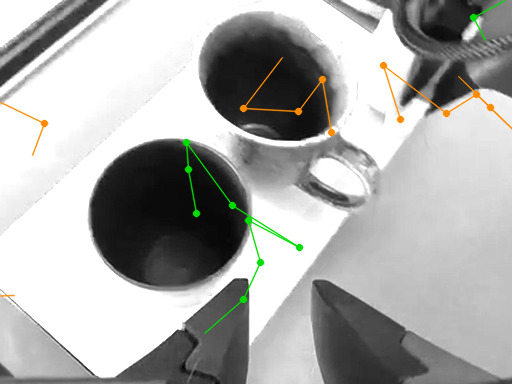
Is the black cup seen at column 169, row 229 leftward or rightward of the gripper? left
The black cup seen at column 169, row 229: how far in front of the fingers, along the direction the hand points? 7.4 in
